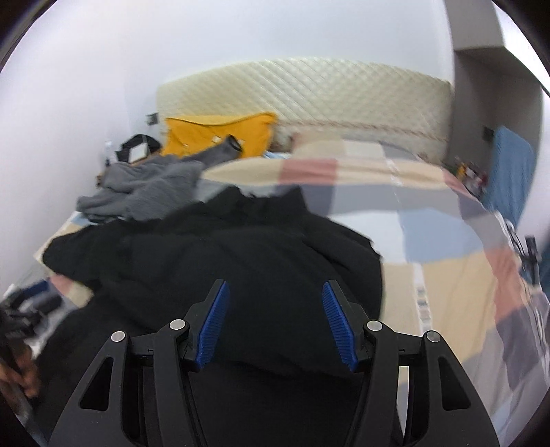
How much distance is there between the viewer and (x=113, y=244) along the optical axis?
380 millimetres

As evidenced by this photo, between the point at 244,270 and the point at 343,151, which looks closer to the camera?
the point at 244,270

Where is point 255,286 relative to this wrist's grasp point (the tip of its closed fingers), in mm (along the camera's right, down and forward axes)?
(-20, 26, 96)

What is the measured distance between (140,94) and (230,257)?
5.233 feet

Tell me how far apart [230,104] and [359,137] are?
27.13 inches

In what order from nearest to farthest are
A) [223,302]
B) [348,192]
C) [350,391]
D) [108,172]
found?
1. [223,302]
2. [350,391]
3. [348,192]
4. [108,172]

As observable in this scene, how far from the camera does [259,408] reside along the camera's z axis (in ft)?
0.51

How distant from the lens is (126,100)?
1.12 m

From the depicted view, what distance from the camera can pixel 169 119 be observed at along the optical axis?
0.98 m

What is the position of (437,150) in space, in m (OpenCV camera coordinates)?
(0.880, -0.425, 0.819)

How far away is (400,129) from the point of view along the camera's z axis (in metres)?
0.83

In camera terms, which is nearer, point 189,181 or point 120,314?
point 120,314

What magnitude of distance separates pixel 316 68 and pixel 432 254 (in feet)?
3.09

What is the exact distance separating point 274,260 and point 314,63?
1.01 meters

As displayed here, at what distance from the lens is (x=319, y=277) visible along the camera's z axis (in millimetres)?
235

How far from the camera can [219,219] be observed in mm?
415

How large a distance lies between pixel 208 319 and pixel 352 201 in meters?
0.52

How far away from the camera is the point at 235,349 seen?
19.1 centimetres

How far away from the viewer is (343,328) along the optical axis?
0.08 metres

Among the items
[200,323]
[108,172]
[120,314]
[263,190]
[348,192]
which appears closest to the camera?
[200,323]

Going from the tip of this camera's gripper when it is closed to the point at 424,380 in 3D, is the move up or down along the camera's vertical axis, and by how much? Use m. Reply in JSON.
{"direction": "down", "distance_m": 0.017}

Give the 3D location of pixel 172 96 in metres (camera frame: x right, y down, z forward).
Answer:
(-0.608, -0.805, 0.987)

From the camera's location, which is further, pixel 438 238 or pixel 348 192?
pixel 348 192

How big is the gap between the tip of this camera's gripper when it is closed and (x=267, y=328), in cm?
9.1

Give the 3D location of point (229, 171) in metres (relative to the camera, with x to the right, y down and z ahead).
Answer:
(-0.147, -0.193, 0.683)

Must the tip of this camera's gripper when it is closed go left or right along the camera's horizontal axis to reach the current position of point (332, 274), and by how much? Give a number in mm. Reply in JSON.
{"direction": "right", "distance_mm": 69}

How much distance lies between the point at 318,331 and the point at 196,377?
0.465 feet
